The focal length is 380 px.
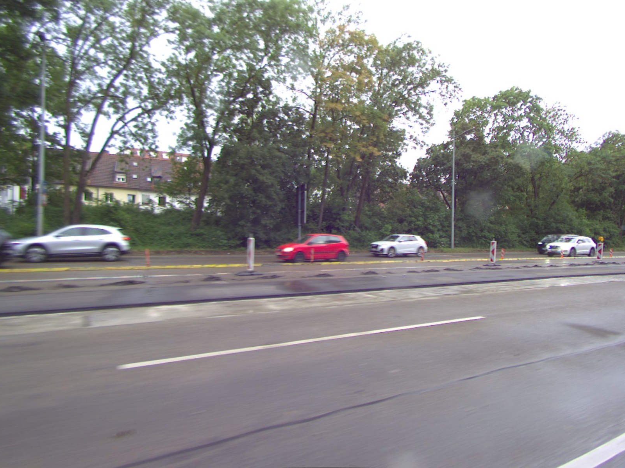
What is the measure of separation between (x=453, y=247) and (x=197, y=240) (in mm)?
20668

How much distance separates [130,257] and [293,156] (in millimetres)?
12095

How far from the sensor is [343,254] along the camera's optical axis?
20609mm

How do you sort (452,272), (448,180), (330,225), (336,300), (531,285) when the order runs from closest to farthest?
(336,300), (531,285), (452,272), (330,225), (448,180)

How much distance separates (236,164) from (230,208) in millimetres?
2817

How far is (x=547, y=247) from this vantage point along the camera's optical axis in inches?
1239

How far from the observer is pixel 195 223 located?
976 inches

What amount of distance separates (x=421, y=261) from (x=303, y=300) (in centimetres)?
1222

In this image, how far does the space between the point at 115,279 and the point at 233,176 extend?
1320 centimetres

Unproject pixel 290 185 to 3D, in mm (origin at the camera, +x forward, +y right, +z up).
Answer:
(29164, -1618, 3555)

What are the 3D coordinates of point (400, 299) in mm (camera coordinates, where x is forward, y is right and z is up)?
(8400, 1950, -1390)

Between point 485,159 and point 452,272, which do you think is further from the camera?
point 485,159

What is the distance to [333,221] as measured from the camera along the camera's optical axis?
96.4ft

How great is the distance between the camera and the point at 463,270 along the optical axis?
49.0 feet

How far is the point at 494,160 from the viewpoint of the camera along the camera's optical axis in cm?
3250

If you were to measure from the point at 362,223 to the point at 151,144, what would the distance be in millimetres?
17521

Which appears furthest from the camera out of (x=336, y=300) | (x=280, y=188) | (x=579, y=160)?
(x=579, y=160)

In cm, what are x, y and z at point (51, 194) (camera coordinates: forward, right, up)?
(2389, -1564, 226)

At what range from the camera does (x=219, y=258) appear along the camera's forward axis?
62.9 ft

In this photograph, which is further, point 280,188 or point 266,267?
point 280,188

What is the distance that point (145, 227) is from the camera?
24.4 meters

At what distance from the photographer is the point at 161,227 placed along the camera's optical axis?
24.1 meters

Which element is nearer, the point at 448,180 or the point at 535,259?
the point at 535,259
